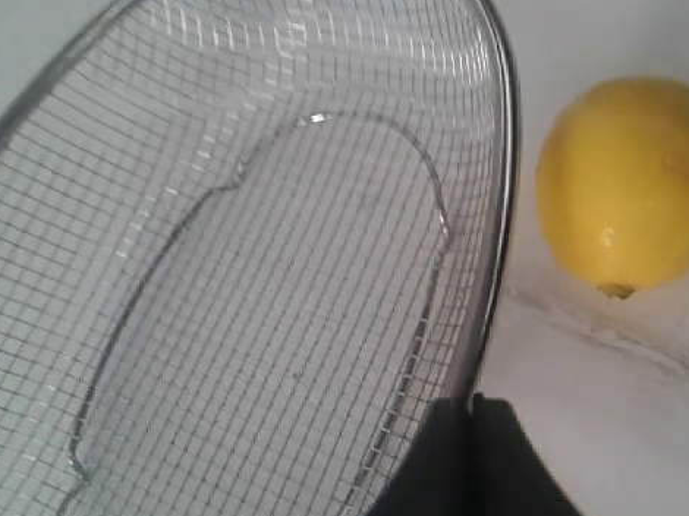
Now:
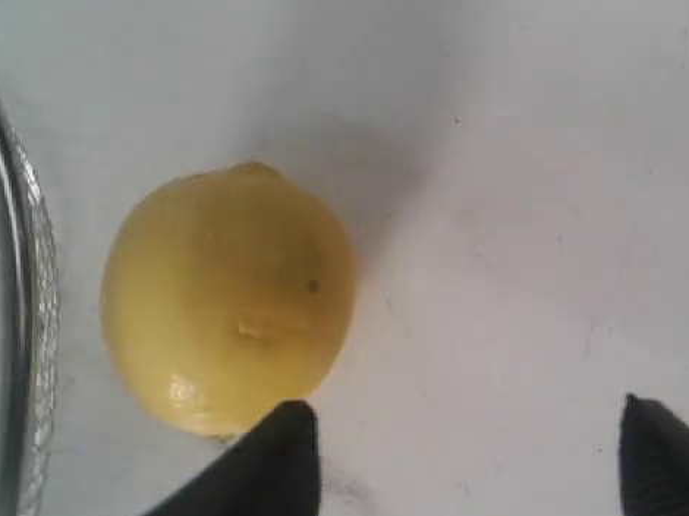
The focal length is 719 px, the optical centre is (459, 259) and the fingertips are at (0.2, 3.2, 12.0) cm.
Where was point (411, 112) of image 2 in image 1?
out of view
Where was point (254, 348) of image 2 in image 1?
[676, 177]
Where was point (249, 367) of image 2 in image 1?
[671, 194]
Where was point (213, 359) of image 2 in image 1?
[644, 192]
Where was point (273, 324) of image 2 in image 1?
out of view
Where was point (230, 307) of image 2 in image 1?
[660, 148]
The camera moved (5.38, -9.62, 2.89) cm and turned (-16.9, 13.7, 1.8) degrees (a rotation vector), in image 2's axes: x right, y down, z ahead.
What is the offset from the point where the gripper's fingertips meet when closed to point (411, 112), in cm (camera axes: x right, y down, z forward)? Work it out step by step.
Same point in image 1: out of view, so can't triangulate
Depth by eye ≈ 20.6 cm
Right of the camera = (x - centre x) * depth / focal length = (411 - 459) * 20.6 / 719 = -1.4 cm
Down from the camera = (y - centre y) * depth / focal length = (112 - 259) * 20.6 / 719 = -4.2 cm
From the fingertips = (right, down, depth) - fingertips = (-1.4, -4.2, 20.6) - (0.2, 3.2, 12.0) = (-1.6, -7.4, 8.6) cm
Between the fingers? no
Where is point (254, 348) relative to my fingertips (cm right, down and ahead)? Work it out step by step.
Same point in image 1: (676, 177)
Lens distortion: small
With the camera's turn undone = (676, 177) rotated by (16.9, -13.7, -1.8) degrees = (500, -49)
Disparity in y = -49 - 348 = -397 px
Pixels from centre = -49 - 259 = -308 px
Depth = (focal length * move down - pixels from centre * move ahead) / disparity = (719 * (-9.62) - (-308) * 2.89) / (-397) = (-6916.78 - (-890.12)) / (-397) = -6026.66 / (-397) = 15.2 cm
Right of the camera = (x - centre x) * depth / focal length = (254 - 459) * 15.2 / 719 = -4.3 cm
Down from the camera = (y - centre y) * depth / focal length = (348 - 259) * 15.2 / 719 = 1.9 cm
From the fingertips = (right, down, depth) - fingertips = (-4.3, 1.9, 15.2) - (0.2, 3.2, 12.0) = (-4.5, -1.3, 3.2) cm
Between the fingers? no
